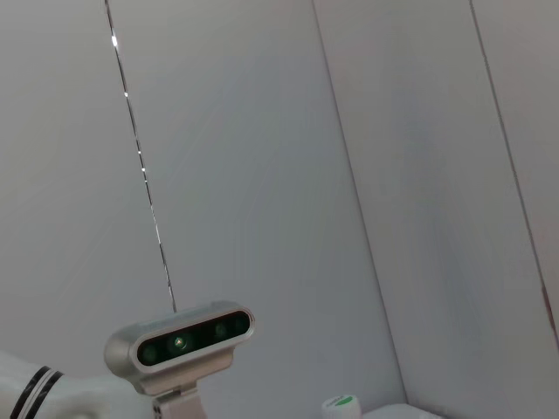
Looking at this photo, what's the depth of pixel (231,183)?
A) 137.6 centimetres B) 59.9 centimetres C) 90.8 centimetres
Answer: C
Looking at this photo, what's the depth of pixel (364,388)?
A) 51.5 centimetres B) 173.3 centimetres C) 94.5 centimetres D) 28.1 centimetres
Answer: C
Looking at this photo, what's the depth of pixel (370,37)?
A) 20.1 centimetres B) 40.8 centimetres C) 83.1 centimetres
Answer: C
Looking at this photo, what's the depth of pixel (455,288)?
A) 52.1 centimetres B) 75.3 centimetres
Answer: B
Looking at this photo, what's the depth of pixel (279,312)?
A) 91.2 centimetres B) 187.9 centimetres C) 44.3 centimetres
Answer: A
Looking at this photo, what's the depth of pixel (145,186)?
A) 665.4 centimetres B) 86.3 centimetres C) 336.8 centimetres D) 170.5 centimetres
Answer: B
